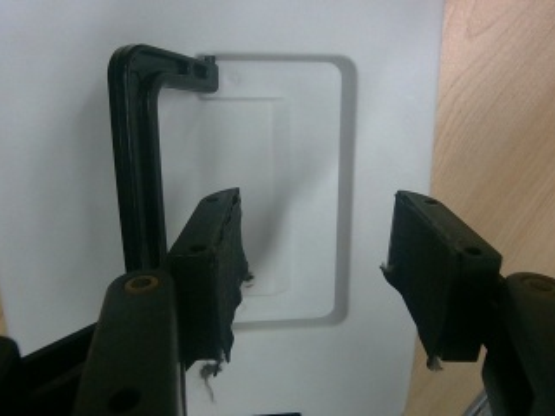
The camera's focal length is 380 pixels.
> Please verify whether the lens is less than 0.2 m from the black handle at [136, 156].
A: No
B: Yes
B
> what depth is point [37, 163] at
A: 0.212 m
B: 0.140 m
B
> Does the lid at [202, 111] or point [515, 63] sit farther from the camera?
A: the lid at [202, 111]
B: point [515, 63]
B
